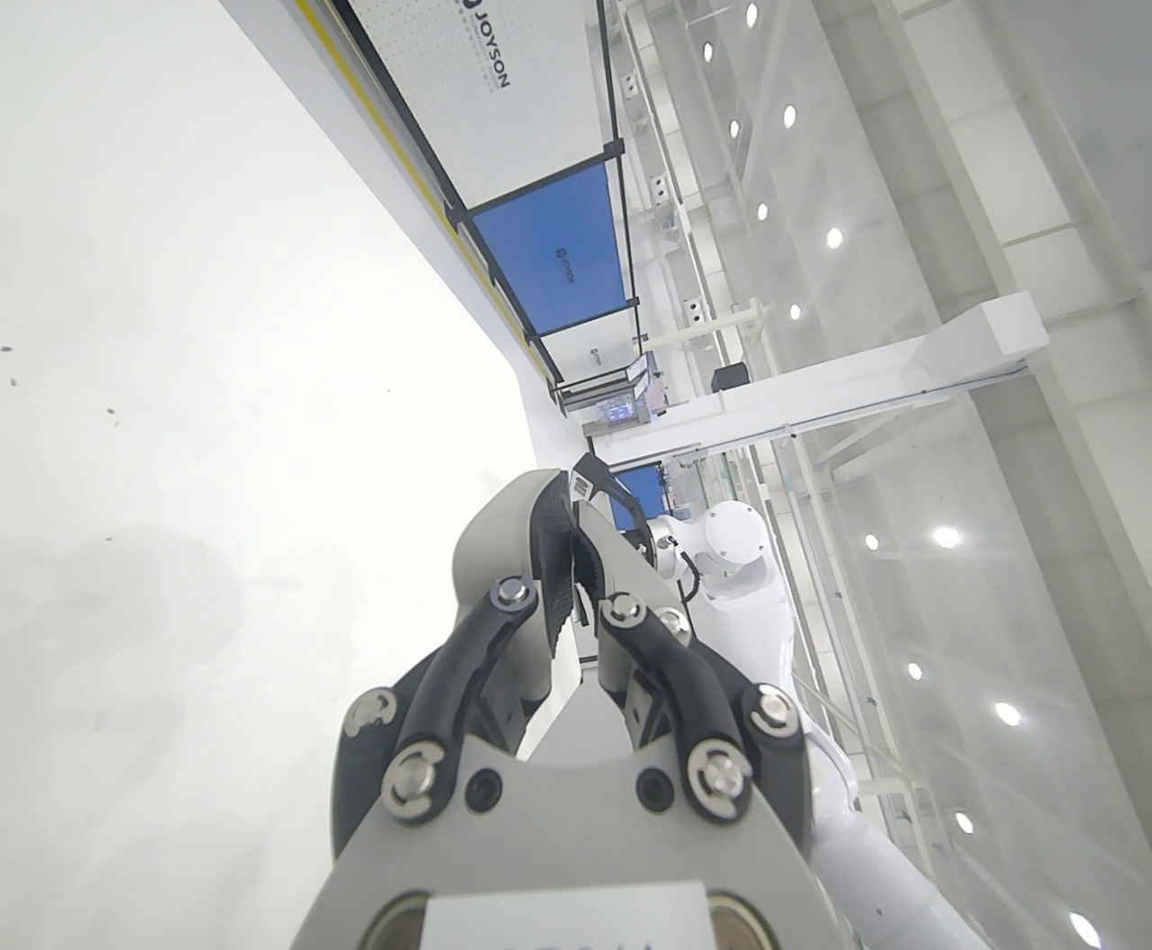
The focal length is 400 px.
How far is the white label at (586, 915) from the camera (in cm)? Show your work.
Real size ≈ 3.3 cm
Edges: (426, 915), (708, 915)
Size in the image = 708 - 426 = 282 px
Depth = focal length · real size / size in the image = 400 · 3.3 / 282 = 4.7 cm
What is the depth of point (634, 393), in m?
3.598
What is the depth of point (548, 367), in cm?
355.8
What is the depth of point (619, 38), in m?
4.327
